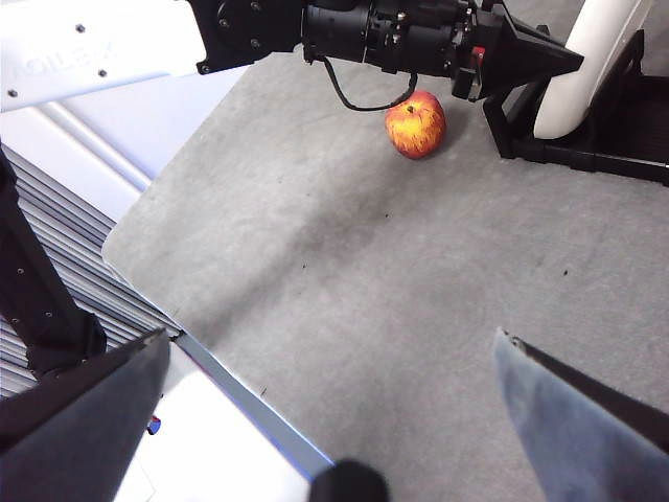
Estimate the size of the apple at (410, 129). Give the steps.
Physical size ≈ 6.8 cm
Endpoints: (392, 142), (442, 108)
Size in pixels = √((442 - 392)² + (142 - 108)²) = 60 px
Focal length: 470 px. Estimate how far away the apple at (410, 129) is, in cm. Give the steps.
Depth = focal length × physical size / size in pixels = 470 × 6.8 / 60 = 53.3 cm
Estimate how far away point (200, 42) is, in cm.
31.8
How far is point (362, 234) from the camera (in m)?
0.56
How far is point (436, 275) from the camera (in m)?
0.48
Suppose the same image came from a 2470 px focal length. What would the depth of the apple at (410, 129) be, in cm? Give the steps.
Depth = focal length × physical size / size in pixels = 2470 × 6.8 / 60 = 279.9 cm
